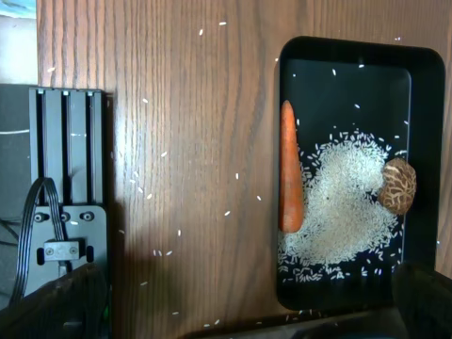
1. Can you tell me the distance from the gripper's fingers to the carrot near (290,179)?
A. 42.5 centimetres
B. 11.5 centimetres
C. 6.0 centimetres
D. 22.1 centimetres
D
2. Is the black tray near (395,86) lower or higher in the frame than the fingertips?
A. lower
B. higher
B
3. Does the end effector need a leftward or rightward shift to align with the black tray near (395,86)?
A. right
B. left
A
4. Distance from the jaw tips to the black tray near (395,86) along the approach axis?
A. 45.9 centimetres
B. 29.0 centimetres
B
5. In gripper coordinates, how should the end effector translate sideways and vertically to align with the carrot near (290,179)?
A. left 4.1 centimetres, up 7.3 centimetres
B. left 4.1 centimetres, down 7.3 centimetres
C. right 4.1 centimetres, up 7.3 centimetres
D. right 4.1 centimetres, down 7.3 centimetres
D
